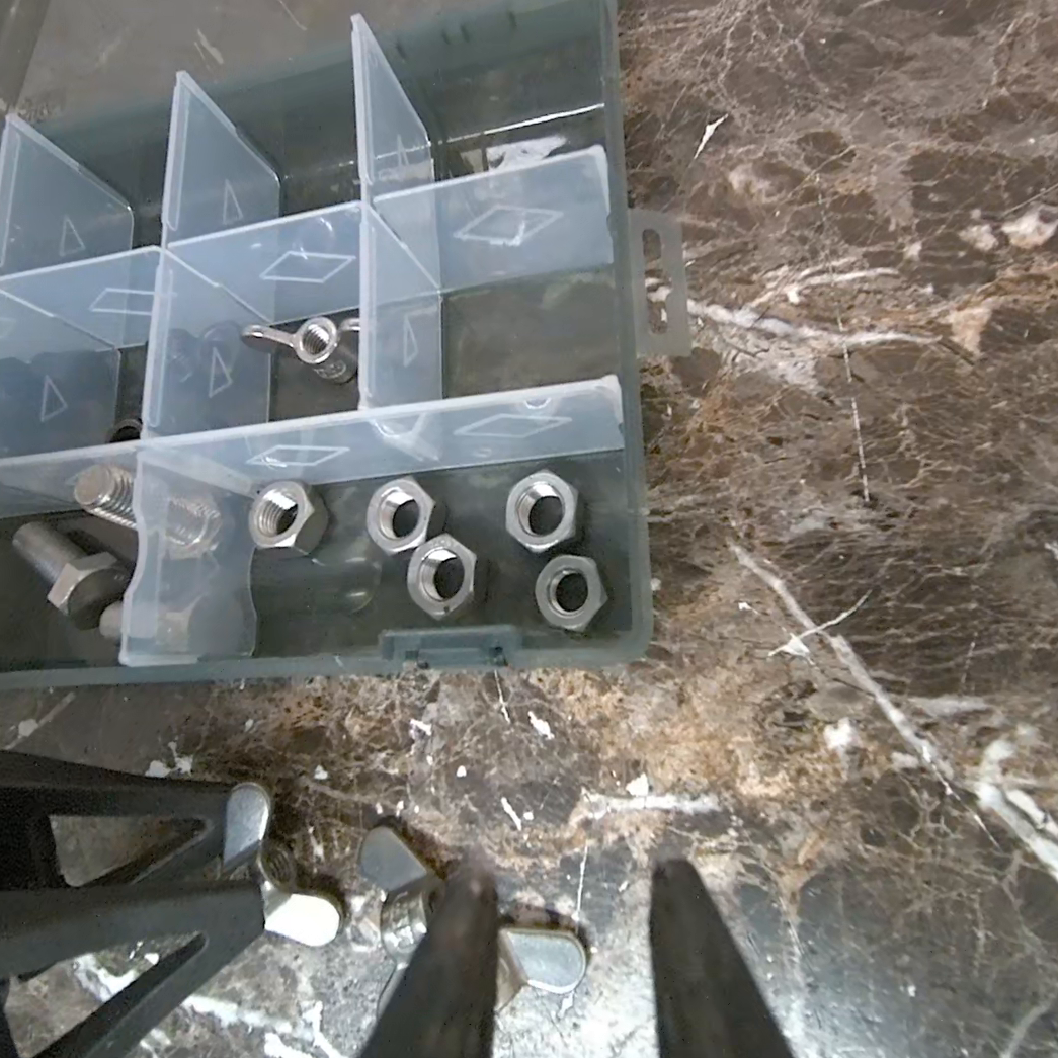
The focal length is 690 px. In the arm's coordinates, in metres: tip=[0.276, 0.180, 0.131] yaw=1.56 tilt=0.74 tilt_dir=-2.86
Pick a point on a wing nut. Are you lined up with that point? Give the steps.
Wing nut: pixel (309, 344)
Spot straight below the gripper: (670, 781)
Error right in the picture ≈ -0.124 m
Error up in the picture ≈ 0.141 m
Picture right, in the arm's axes = (cos(yaw), sin(yaw)) = (cos(1.56), sin(1.56)) = (0.011, 1.000)
Picture up, in the arm's axes = (-sin(yaw), cos(yaw)) = (-1.000, 0.011)
Move = error right × picture right + error up × picture up = -0.124 × (0.011, 1.000) + 0.141 × (-1.000, 0.011) = (-0.142, -0.122) m
Goal = tip + move = (0.276, 0.180) + (-0.142, -0.122) = (0.134, 0.058) m
Distance to move = √((-0.142)² + (-0.122)²) = 0.187 m
Lined up (within 0.02 m)? 0.187 ≥ 0.02, so no
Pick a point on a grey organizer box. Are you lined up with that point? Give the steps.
Grey organizer box: pixel (636, 544)
Spot straight below the gripper: (670, 781)
Error right in the picture ≈ -0.001 m
Error up in the picture ≈ 0.060 m
Picture right, in the arm's axes = (cos(yaw), sin(yaw)) = (cos(1.56), sin(1.56)) = (0.011, 1.000)
Picture up, in the arm's axes = (-sin(yaw), cos(yaw)) = (-1.000, 0.011)
Move = error right × picture right + error up × picture up = -0.001 × (0.011, 1.000) + 0.060 × (-1.000, 0.011) = (-0.060, 0.000) m
Goal = tip + move = (0.276, 0.180) + (-0.060, 0.000) = (0.216, 0.180) m
Distance to move = √((-0.060)² + 0.000²) = 0.060 m
Lined up (within 0.02 m)? 0.060 ≥ 0.02, so no
